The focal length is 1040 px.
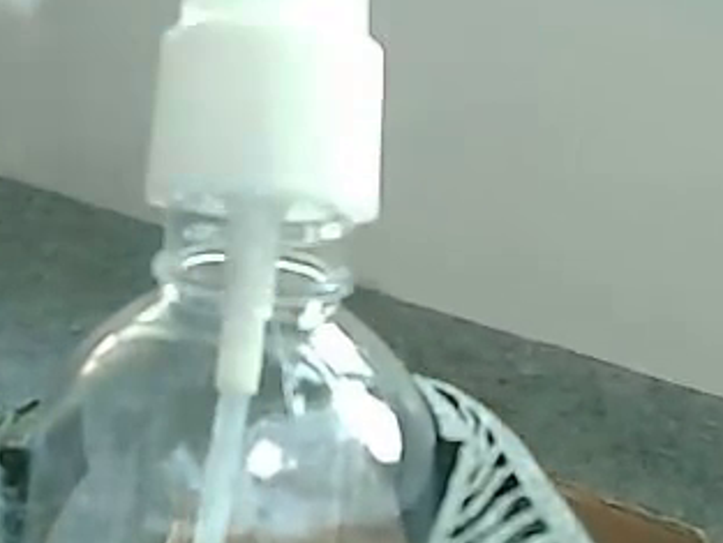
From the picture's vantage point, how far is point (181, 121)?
0.11 metres

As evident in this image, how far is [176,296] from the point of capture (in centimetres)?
11.1

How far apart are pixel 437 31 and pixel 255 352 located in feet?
1.34

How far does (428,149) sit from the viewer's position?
522mm

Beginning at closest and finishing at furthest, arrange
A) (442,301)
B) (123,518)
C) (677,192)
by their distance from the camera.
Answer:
(123,518) → (677,192) → (442,301)

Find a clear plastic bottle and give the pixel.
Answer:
(301, 405)

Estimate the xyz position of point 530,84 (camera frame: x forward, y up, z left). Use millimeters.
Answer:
(488, 87, -78)

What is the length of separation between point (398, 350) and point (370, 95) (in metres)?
0.41

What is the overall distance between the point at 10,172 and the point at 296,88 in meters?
0.57

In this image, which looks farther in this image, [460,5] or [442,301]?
[442,301]

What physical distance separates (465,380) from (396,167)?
4.46 inches

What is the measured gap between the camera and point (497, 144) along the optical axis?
507 mm

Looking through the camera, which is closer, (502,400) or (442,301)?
(502,400)

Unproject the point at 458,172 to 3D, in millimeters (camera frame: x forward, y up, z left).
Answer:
(520, 49, -48)

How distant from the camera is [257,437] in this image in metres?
0.11

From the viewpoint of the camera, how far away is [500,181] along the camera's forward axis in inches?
20.22

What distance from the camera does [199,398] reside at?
106mm

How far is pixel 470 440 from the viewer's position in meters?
0.11
